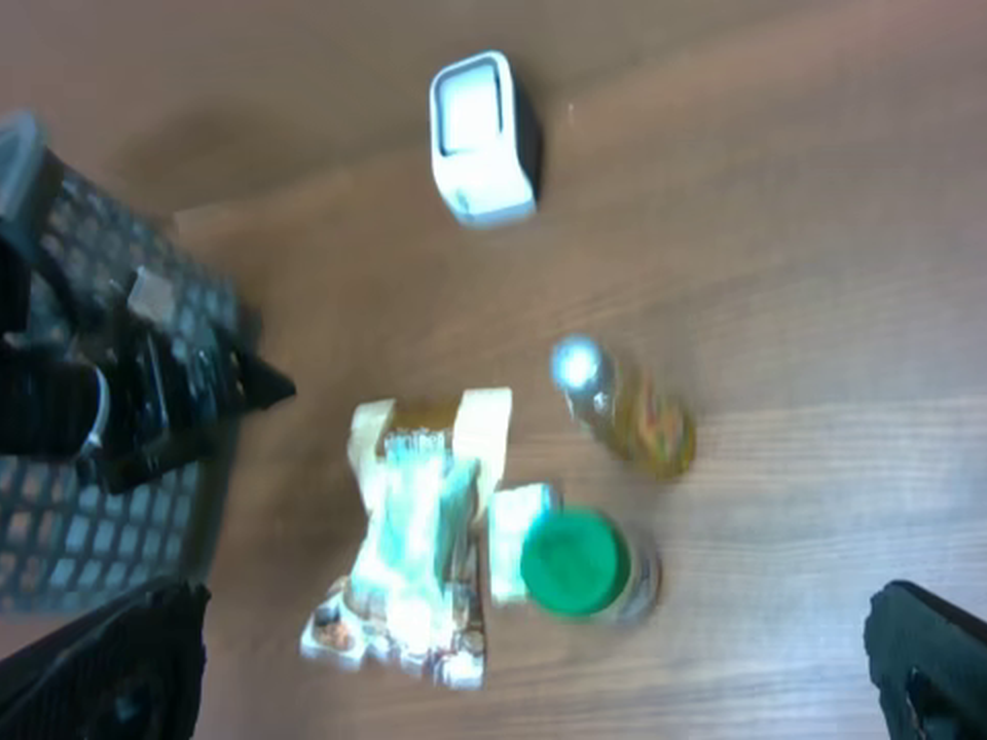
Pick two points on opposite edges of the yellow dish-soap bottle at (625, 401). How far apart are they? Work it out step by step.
Real size ≈ 5.0 cm
Edge pixels: (596, 438), (648, 374)
Size in pixels = √((648 - 596)² + (438 - 374)²) = 82 px
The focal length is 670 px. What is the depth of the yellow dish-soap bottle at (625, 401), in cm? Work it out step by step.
Distance from the camera = focal length · real size / size in pixels = 670 · 5.0 / 82 = 40.9 cm
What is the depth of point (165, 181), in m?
0.912
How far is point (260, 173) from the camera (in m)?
0.876
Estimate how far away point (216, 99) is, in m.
0.760
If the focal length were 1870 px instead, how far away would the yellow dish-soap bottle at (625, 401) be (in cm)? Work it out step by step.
Distance from the camera = focal length · real size / size in pixels = 1870 · 5.0 / 82 = 114.0 cm
